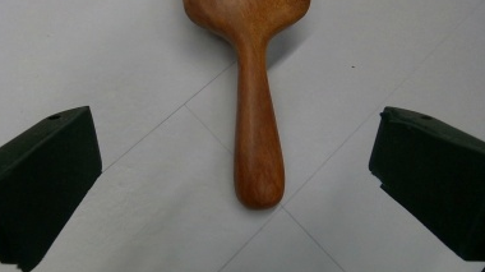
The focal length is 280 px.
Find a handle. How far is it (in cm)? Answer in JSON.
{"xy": [259, 174], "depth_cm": 16.0}
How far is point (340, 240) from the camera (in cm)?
16.9
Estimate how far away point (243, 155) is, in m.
0.164
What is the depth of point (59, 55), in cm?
19.6
